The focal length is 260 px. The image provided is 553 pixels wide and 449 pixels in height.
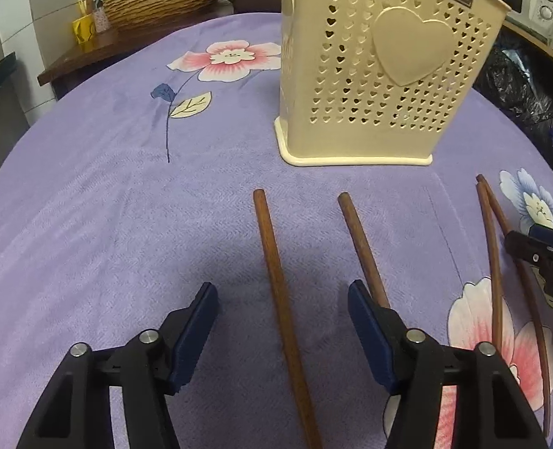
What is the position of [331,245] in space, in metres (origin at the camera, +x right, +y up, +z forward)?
(0.031, -0.012, 0.143)

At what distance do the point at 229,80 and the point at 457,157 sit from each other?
24.9 centimetres

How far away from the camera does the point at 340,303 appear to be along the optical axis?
124 millimetres

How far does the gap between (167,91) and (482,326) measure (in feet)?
1.113

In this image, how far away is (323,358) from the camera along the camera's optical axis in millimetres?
109

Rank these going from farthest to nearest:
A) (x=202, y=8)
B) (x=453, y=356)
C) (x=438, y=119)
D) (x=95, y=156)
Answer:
(x=202, y=8) > (x=95, y=156) > (x=438, y=119) > (x=453, y=356)

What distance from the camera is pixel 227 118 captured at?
206 millimetres

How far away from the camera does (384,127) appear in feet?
0.511

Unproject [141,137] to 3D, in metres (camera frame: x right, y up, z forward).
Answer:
(-0.113, 0.072, 0.189)

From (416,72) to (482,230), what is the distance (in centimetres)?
12.7

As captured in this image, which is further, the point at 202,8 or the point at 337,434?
the point at 202,8

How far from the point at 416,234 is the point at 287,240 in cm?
8.4

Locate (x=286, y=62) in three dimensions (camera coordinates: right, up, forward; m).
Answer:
(0.006, 0.098, 0.136)

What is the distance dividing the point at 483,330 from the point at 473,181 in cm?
13.6

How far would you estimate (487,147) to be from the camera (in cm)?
21.9

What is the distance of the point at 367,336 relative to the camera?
0.089 m

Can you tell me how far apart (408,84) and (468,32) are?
57 millimetres

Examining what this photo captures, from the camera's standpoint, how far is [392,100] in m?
0.137

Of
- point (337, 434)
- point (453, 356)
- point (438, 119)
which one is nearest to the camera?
point (453, 356)

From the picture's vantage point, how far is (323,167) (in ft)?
0.583

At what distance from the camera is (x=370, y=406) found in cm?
9.5

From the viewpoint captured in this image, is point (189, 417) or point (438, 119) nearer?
point (189, 417)
